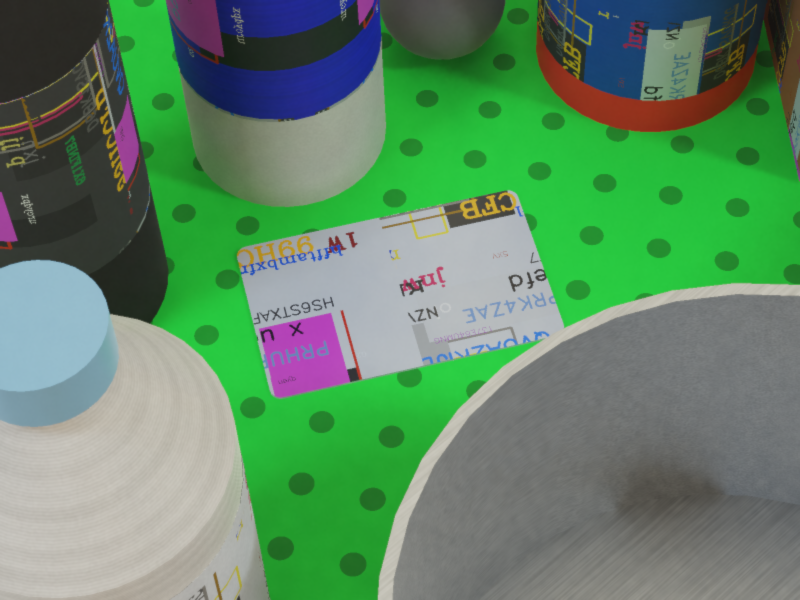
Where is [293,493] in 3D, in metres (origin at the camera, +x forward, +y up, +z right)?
(0.517, -0.053, -0.029)

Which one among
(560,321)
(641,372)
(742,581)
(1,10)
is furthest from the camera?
(560,321)

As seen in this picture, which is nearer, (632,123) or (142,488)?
(142,488)

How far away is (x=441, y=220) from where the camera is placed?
567 mm

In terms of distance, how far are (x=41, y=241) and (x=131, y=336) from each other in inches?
4.29

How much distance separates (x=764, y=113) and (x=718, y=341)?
157 millimetres

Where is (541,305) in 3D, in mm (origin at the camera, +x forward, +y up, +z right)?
(548, -2, 41)

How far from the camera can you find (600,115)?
584 millimetres

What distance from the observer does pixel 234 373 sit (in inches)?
21.24

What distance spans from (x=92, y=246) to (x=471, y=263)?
116 millimetres

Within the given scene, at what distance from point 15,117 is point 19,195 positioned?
0.03 m

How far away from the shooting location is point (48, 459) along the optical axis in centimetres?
37.1

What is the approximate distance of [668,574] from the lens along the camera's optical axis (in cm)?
49.6

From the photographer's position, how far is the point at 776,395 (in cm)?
46.8

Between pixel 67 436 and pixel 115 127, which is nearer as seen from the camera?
pixel 67 436

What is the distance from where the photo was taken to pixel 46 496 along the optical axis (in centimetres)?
37.4

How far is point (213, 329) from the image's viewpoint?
54.8cm

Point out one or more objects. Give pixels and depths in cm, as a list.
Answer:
- card (396, 293): 55.2 cm
